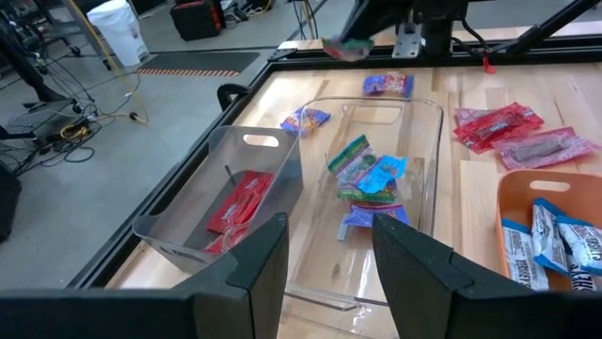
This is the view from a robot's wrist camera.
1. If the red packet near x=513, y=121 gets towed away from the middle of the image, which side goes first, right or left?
right
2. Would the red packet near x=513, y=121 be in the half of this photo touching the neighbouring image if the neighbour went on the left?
no
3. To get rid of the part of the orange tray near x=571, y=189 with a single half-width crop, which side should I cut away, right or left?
right
